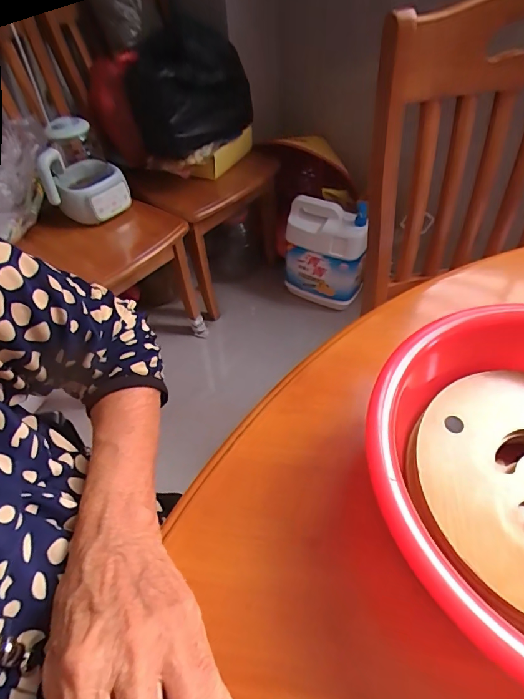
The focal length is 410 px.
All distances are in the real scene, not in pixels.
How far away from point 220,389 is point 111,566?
1.247m

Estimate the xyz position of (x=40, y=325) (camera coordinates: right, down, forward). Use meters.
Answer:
(-0.149, -0.016, 0.273)

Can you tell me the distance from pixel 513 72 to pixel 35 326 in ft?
2.378

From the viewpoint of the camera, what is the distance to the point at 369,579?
248 mm

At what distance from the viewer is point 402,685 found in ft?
0.702

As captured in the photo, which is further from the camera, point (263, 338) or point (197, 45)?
point (263, 338)

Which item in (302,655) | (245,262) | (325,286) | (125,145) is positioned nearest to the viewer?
(302,655)

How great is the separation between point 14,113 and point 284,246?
880mm

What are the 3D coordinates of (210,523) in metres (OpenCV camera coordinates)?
(-0.035, 0.118, 0.276)

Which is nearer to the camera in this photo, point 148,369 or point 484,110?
point 148,369

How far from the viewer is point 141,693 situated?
182 millimetres

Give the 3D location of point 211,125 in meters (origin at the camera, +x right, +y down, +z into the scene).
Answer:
(-0.138, -0.608, 1.103)

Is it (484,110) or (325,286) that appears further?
(325,286)

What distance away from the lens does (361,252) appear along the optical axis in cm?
120.8

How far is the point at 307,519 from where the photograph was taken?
10.76 inches

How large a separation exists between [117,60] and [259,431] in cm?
117.5

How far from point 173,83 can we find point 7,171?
0.488 m

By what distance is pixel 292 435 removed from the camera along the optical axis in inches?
12.44

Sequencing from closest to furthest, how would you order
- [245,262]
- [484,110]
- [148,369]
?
[148,369] < [484,110] < [245,262]

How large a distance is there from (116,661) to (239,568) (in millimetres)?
88

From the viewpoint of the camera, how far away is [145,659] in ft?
0.624

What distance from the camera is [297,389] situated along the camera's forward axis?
1.127 feet

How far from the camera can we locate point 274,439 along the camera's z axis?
0.315 meters
